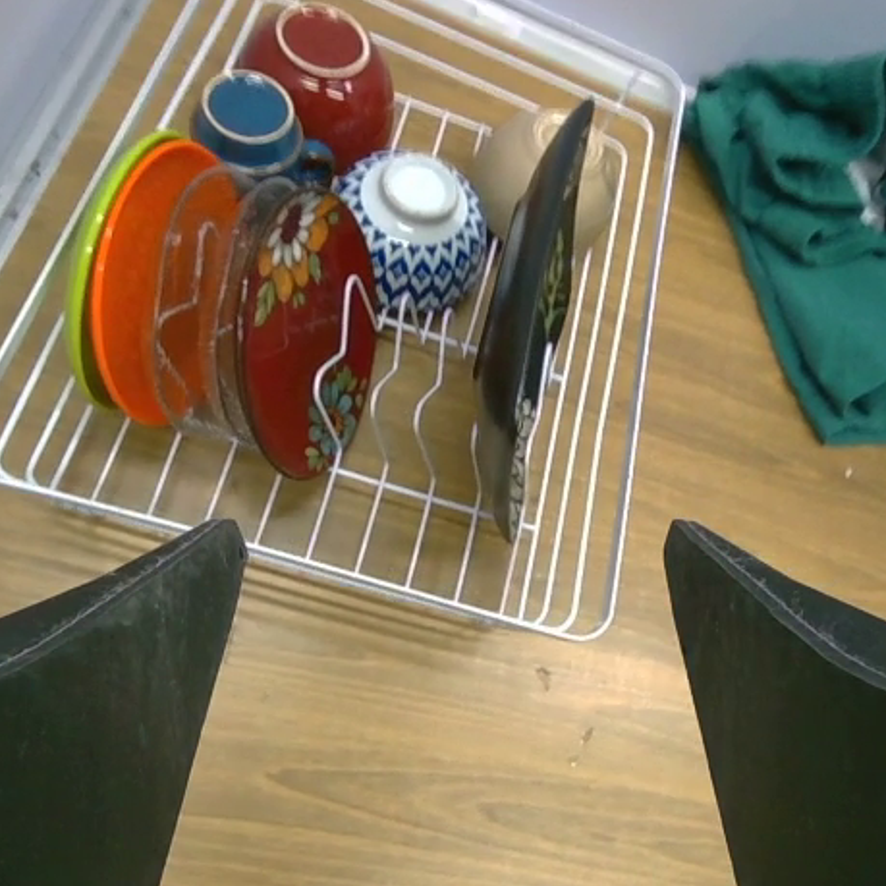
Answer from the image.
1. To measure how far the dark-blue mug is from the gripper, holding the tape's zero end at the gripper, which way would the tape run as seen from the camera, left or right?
left
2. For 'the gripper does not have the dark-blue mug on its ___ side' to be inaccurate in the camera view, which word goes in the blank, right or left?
left
